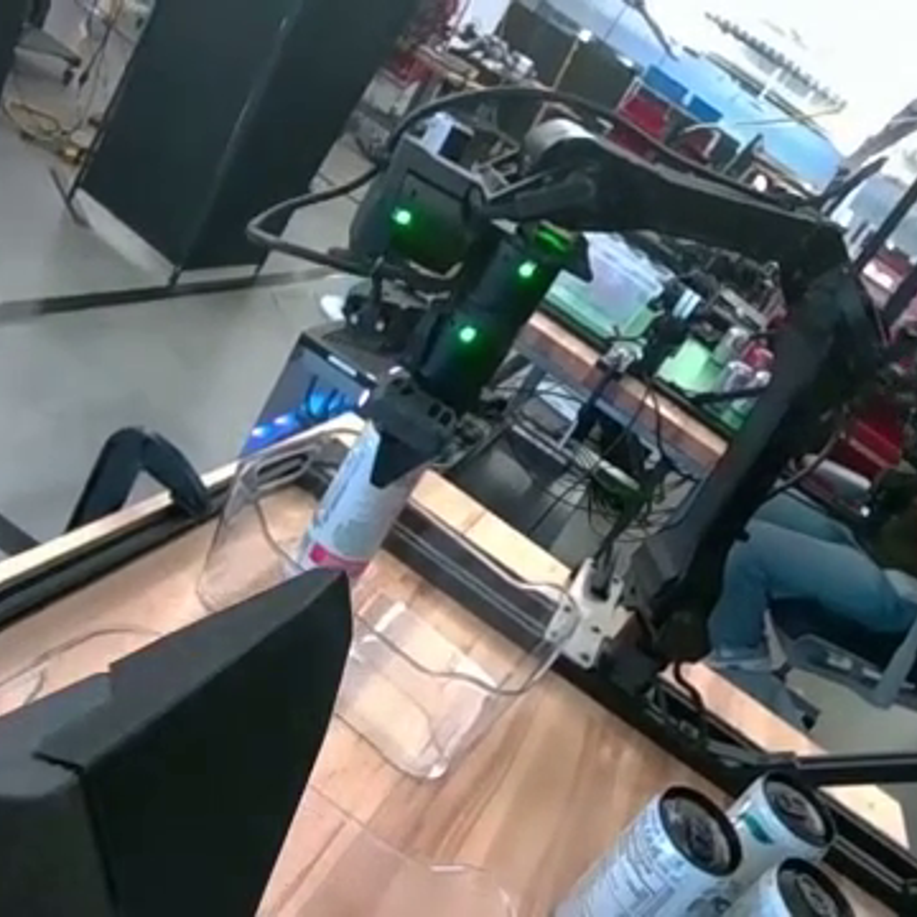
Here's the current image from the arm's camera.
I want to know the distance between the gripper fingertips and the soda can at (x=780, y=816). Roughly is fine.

about 44 cm

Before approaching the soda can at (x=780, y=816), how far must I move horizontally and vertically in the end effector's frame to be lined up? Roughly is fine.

right by 11 cm, then down by 31 cm

